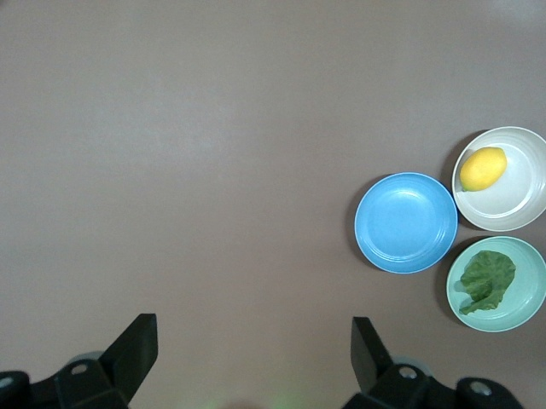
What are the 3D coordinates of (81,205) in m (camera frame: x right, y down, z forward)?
(-0.391, -0.005, 0.661)

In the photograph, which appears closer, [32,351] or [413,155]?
[413,155]

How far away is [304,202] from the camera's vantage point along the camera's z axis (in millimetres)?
654

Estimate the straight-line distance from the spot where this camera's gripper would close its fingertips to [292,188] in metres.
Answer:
0.498

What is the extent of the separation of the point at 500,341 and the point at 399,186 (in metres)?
0.398

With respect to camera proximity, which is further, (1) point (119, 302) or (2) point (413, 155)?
(1) point (119, 302)

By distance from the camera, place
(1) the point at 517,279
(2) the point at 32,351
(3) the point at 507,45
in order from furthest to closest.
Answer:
(2) the point at 32,351 > (1) the point at 517,279 > (3) the point at 507,45

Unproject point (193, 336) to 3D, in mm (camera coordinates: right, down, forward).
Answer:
(-174, 273, 696)

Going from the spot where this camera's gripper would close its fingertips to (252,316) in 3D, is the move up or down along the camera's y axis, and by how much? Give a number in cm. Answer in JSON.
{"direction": "down", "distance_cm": 16.4}

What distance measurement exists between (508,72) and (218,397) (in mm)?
877

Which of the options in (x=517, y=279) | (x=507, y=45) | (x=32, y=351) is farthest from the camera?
(x=32, y=351)

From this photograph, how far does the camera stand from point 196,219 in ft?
2.171

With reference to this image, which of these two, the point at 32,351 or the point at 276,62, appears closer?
the point at 276,62

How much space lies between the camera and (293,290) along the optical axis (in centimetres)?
67.9

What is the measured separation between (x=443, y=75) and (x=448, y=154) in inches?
5.86

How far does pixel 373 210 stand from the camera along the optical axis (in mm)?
647

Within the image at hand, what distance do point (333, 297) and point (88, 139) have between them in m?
0.583

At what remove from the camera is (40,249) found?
2.212 ft

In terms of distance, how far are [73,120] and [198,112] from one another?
0.803ft

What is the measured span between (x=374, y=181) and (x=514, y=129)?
0.267m

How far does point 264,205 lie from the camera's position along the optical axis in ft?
2.152

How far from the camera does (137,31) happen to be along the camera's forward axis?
2.014ft

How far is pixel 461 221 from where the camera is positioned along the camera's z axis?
65.1 centimetres

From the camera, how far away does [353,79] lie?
0.620 meters

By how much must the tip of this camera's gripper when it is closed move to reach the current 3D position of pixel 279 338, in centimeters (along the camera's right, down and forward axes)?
(1.8, 21.3, 53.0)

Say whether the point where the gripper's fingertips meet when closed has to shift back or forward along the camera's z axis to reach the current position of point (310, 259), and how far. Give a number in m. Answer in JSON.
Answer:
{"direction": "forward", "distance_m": 0.505}

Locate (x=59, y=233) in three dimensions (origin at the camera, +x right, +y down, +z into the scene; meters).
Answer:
(-0.442, 0.051, 0.669)
